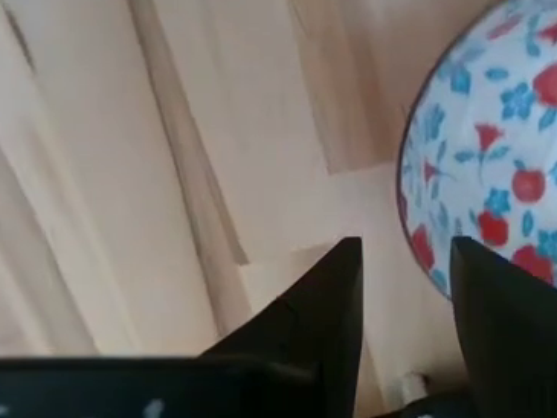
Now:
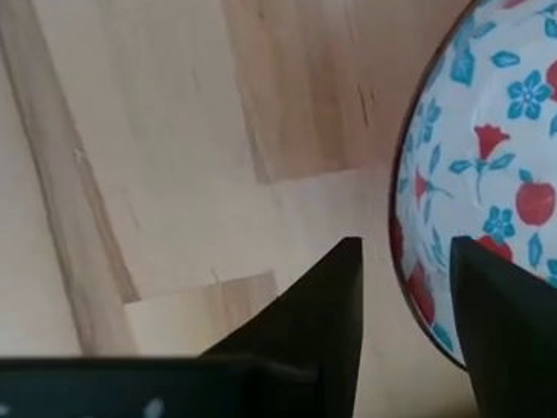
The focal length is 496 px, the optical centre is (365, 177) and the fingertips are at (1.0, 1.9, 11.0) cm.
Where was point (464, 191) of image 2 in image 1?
[467, 176]
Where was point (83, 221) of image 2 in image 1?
[208, 209]
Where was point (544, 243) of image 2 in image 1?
[535, 217]
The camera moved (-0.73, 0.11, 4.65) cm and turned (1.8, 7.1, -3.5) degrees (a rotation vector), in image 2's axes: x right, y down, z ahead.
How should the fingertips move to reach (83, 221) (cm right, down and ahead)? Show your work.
Match in image 1: (208, 209)
Lens distortion: small
Corrected for the turn = (208, 209) rotated by (-1.8, -7.1, 3.5) degrees = (135, 215)
Parallax in x = 135 - 83 = 52 px
Pixels from centre = 135 - 365 = -230 px
Depth = (focal length * move right - pixels from centre * move ahead) / parallax = (496 * (-0.73) - (-230) * 4.65) / 52 = (-362.08 - (-1069.5)) / 52 = 707.42 / 52 = 13.6 cm
Right of the camera = (x - centre x) * depth / focal length = (83 - 365) * 13.6 / 496 = -7.7 cm
Down from the camera = (y - centre y) * depth / focal length = (221 - 177) * 13.6 / 496 = 1.2 cm
From the fingertips = (right, down, depth) - fingertips = (-7.7, 1.2, 13.6) - (1.0, 1.9, 11.0) = (-8.7, -0.7, 2.6) cm
Between the fingers? no
